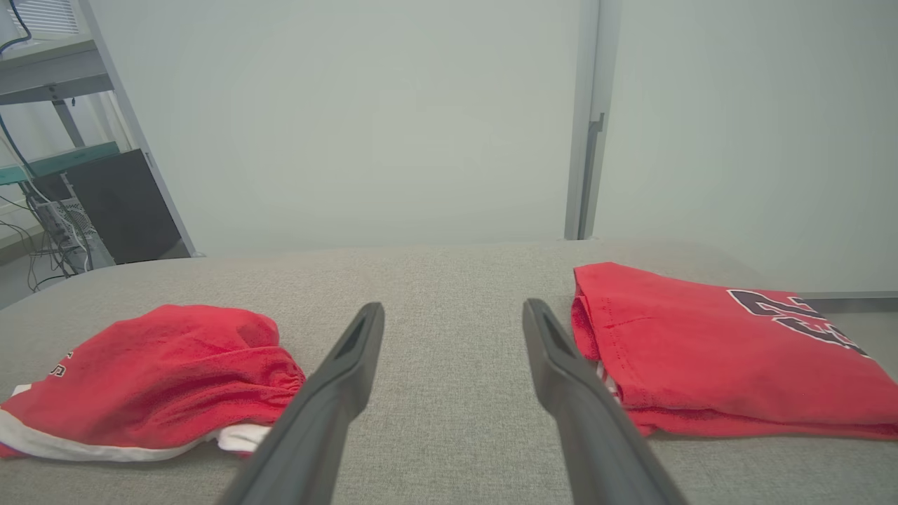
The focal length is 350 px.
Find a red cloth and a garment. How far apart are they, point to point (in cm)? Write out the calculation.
Red cloth: pixel (731, 363), depth ≈ 21.9 cm
Garment: pixel (182, 377), depth ≈ 20.5 cm
Difference across the image ≈ 34.3 cm
Depth difference = 21.9 - 20.5 = 1.4 cm
Straight-line distance = √(difference across the image² + depth difference²) = √(34.3² + 1.4²) = 34.3 cm
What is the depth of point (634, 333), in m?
0.258
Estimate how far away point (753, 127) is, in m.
0.657
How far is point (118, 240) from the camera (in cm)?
140.9
